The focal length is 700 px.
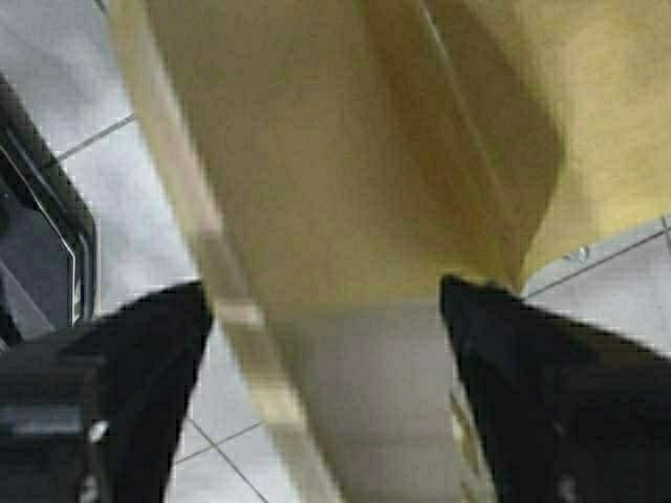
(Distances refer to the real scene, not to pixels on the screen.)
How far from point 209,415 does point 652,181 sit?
840mm

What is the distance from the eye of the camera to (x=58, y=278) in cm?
101.4

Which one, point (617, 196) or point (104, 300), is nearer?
point (617, 196)

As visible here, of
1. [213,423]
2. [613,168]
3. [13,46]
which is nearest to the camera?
[613,168]

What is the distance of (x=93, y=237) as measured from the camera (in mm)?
1001

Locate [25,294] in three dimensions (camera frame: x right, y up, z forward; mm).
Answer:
(-457, -35, 1020)

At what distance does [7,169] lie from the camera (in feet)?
2.995

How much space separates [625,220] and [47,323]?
82.4 cm

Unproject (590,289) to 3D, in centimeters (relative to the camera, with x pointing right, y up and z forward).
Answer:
(37.6, -2.8, 102.9)

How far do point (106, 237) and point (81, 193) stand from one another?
0.074 meters

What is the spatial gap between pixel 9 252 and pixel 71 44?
0.313 meters

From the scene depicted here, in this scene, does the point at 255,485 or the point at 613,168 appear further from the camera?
the point at 255,485

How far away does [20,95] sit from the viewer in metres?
0.873

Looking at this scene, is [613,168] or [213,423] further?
[213,423]

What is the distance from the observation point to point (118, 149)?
92.9cm

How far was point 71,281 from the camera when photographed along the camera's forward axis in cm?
102.1

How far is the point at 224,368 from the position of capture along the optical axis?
3.748 ft

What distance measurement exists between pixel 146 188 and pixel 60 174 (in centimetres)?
11.4

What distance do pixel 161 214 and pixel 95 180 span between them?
0.324 feet

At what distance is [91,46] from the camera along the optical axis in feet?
2.793

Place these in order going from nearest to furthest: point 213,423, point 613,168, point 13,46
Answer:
point 613,168, point 13,46, point 213,423

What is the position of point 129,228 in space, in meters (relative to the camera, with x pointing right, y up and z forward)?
(-0.297, 0.061, 0.995)

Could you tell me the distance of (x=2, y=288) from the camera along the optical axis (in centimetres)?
100.6
